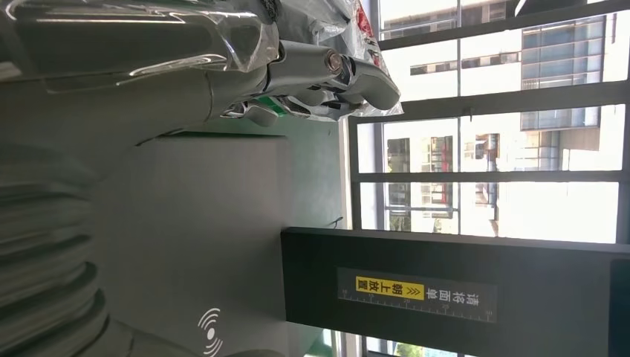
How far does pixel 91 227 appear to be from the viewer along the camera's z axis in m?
0.227

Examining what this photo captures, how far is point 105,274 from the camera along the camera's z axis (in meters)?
0.235
